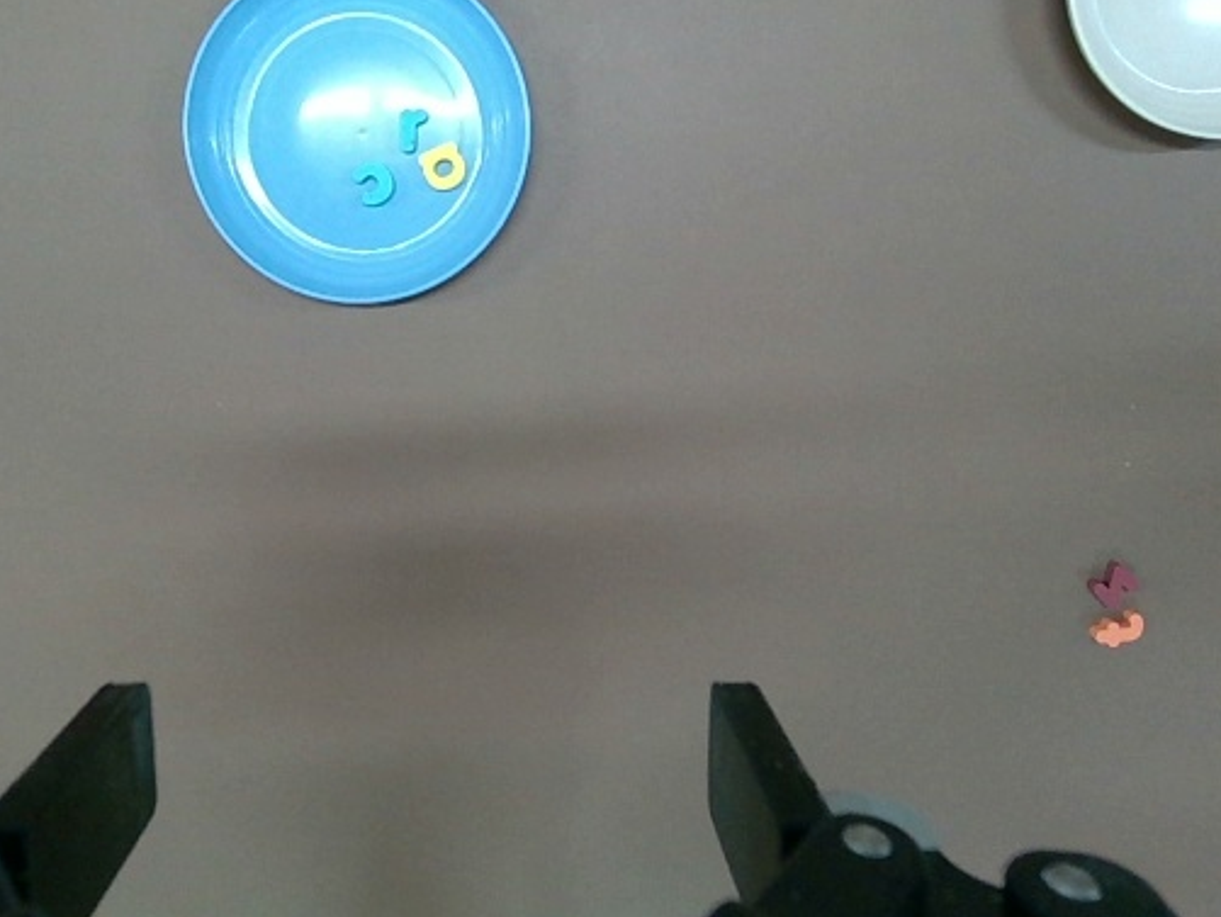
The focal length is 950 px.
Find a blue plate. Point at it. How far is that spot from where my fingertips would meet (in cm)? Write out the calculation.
Where the fingertips would meet: pixel (434, 702), depth ≈ 16.4 cm
Blue plate: pixel (293, 217), depth ≈ 55.6 cm
Ahead = object depth - fingertip depth = 55.6 - 16.4 = 39.2 cm
Right of the fingertips ≈ -10.8 cm
Down from the fingertips ≈ -13.8 cm
Straight-line distance = √(ahead² + right² + down²) = √(39.2² + (-10.8)² + (-13.8)²) = 42.9 cm
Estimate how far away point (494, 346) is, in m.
0.574
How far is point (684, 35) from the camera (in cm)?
54.8
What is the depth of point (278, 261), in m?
0.553
